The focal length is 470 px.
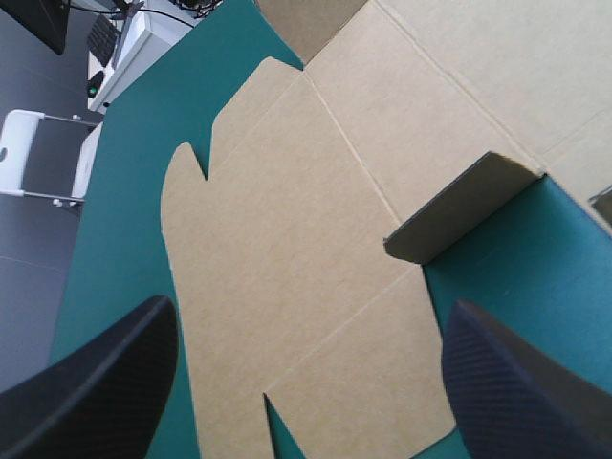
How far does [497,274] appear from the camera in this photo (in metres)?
0.291

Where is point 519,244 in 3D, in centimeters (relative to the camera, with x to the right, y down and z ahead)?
(13.0, 2.2, 28.8)

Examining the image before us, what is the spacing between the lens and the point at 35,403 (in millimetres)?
72

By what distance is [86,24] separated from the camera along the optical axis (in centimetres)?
278.7

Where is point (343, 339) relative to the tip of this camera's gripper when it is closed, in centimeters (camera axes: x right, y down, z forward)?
(2.8, 6.7, 23.1)

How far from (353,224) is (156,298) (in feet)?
0.925

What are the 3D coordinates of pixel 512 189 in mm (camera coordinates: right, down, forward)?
(124, -10, 284)

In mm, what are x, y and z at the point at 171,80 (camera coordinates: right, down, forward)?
(-213, -202, 759)

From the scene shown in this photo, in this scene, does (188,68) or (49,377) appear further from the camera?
(188,68)

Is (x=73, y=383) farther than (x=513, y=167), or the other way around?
(x=513, y=167)

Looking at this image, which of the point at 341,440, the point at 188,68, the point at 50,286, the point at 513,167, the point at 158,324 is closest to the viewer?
the point at 158,324

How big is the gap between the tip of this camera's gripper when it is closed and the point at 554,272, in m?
0.203

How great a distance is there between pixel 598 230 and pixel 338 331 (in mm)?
185

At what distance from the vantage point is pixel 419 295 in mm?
322

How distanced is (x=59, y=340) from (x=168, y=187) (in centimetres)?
30.3

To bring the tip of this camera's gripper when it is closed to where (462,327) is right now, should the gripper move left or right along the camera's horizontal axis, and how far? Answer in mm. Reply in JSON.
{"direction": "right", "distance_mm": 34}

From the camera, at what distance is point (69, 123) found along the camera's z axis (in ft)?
8.010

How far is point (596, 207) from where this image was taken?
176 millimetres

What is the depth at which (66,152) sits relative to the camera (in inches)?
94.80

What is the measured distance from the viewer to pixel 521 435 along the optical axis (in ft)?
0.271

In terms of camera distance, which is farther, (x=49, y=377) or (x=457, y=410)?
(x=457, y=410)

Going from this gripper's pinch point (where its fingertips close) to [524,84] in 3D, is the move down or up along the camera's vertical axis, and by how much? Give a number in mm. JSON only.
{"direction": "up", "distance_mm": 115}

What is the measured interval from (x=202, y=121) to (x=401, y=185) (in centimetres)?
35.6

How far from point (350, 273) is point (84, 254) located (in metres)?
0.548

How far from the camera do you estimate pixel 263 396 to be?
39.0 centimetres

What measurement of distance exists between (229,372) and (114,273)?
31.1 cm

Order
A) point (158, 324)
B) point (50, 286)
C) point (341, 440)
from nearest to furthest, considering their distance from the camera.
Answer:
point (158, 324) → point (341, 440) → point (50, 286)
